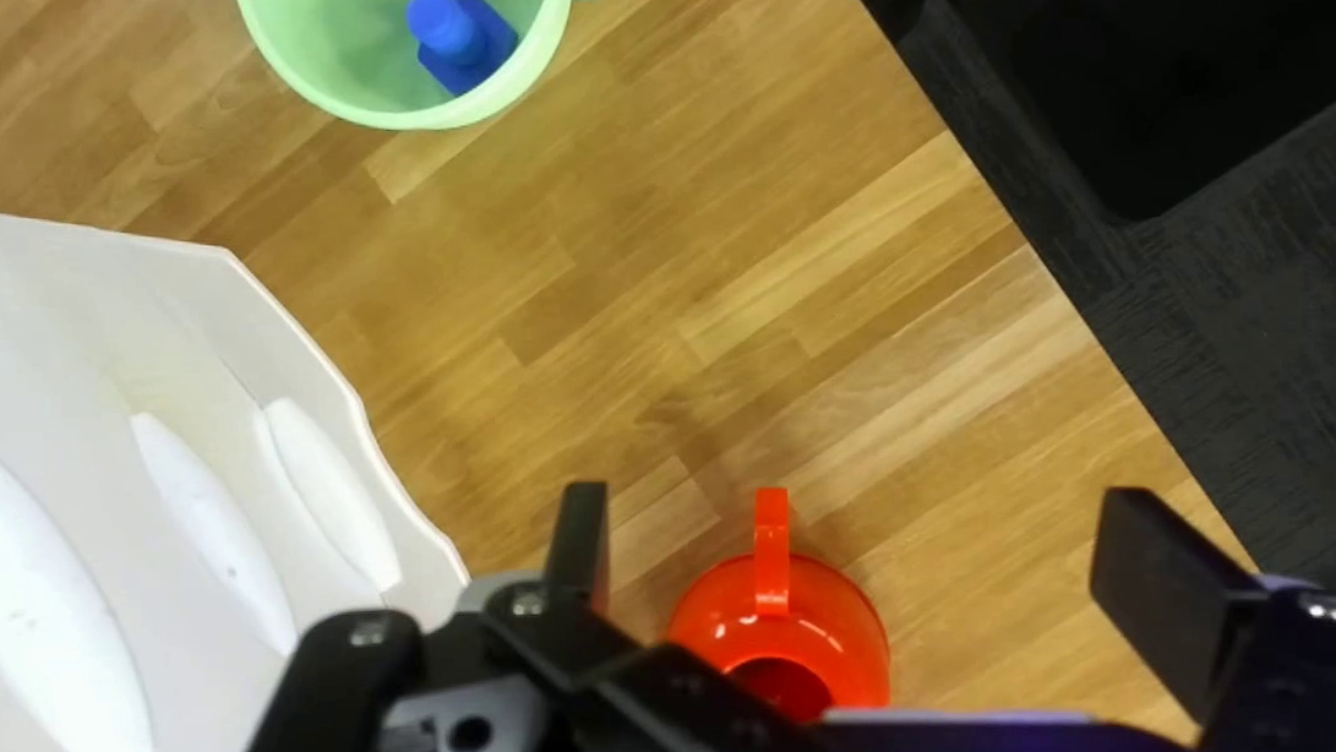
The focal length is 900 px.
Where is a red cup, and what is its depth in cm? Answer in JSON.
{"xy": [773, 615], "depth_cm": 38.5}
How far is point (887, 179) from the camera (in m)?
0.444
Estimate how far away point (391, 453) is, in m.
0.487
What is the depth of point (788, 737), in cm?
8.5
